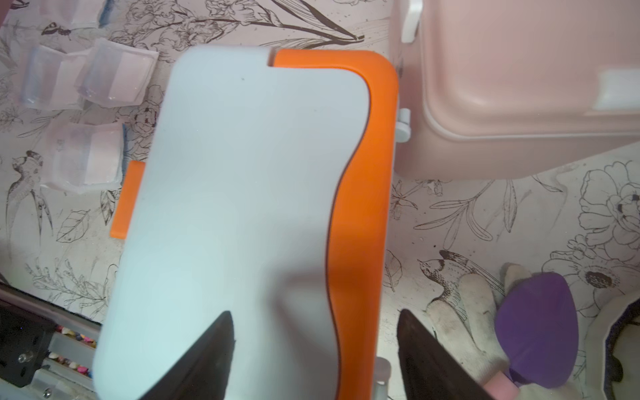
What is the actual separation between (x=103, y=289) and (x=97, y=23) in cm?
39.8

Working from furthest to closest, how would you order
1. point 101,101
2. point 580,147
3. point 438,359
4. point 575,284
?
point 101,101 → point 575,284 → point 580,147 → point 438,359

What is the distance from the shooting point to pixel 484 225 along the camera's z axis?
0.26 metres

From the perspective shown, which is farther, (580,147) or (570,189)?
(570,189)

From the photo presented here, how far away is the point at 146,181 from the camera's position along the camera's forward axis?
130 millimetres

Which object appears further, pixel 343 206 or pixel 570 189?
pixel 570 189

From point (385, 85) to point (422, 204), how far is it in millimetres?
175

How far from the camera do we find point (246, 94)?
132mm

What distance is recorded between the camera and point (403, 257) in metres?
0.26

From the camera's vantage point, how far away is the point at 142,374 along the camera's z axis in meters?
0.12

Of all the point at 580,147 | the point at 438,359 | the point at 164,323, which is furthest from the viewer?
the point at 580,147

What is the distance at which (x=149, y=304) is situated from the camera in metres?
0.12

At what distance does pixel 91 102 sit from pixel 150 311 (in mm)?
397

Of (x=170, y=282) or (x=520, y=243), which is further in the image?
(x=520, y=243)

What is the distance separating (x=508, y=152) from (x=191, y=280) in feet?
0.76

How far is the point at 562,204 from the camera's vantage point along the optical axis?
25.2 centimetres

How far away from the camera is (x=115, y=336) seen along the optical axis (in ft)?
0.40

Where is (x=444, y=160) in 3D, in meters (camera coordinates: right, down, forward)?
(0.107, -0.032, 0.198)

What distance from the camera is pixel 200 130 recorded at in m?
0.14

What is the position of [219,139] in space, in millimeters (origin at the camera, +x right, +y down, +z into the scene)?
(-61, -34, 134)

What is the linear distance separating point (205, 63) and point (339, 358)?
17.3 cm

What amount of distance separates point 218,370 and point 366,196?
0.10 m

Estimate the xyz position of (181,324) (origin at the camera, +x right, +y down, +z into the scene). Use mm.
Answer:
(-74, 62, 120)
